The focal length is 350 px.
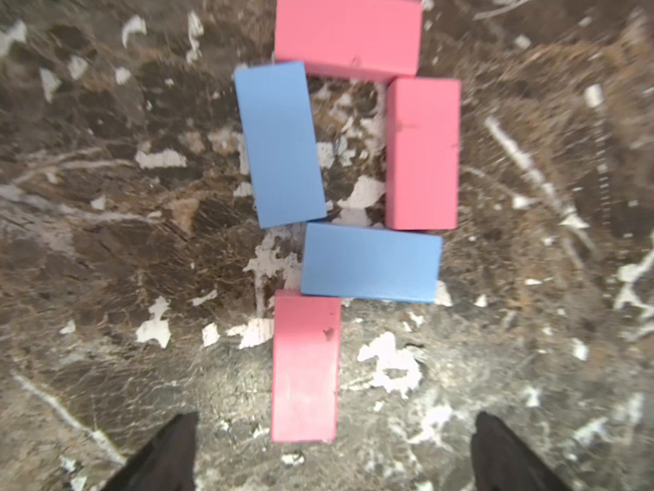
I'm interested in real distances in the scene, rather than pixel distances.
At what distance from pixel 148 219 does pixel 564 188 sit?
0.199 metres

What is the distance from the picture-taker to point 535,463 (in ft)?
0.245

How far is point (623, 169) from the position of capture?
0.575 feet

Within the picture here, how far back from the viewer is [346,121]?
0.520 ft

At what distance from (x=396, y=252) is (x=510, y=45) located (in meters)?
0.109

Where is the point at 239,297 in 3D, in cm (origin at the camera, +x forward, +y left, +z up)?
(16.2, 4.0, -2.2)

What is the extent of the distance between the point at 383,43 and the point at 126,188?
12.3 centimetres

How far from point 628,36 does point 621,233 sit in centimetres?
9.2

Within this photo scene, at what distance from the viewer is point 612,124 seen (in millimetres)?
172

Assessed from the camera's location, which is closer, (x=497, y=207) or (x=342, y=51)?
(x=342, y=51)

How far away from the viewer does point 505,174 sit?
0.555ft

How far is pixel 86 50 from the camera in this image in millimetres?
145

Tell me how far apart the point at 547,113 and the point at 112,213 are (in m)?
0.207

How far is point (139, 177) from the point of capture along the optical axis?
0.152 metres

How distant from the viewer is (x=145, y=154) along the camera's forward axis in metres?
0.151

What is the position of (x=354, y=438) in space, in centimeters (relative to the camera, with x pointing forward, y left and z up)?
(17.5, -1.4, -8.9)

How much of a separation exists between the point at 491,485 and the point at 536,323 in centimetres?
11.4

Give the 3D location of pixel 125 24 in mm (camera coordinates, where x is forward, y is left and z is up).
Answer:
(145, 84, 86)

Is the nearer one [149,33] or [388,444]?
[149,33]

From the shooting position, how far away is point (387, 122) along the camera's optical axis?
0.156m

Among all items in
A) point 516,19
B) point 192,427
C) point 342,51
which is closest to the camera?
point 192,427

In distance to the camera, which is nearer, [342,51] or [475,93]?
[342,51]

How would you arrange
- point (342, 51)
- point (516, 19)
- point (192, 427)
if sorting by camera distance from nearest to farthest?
point (192, 427), point (342, 51), point (516, 19)
